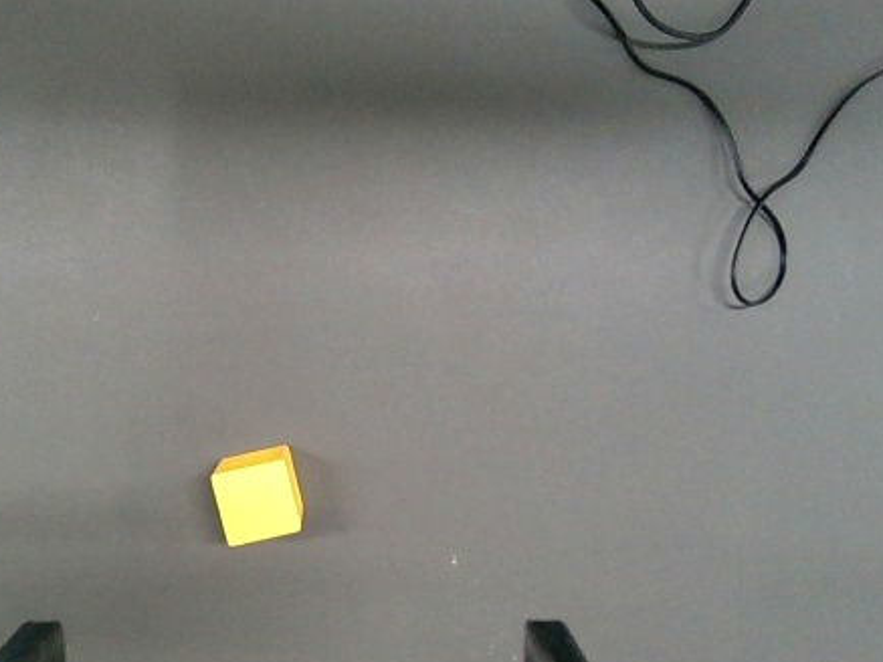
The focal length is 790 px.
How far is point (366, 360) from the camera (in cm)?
55.3
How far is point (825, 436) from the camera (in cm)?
56.5
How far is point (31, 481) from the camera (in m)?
0.558
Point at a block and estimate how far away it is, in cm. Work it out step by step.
Position in the image: (257, 495)
Edges: (215, 505), (302, 486)
Apparent span = √((302 - 215)² + (505 - 486)²) = 89 px
Actual span ≈ 5.9 cm
Depth = focal length × actual span / apparent span = 790 × 5.9 / 89 = 52.4 cm
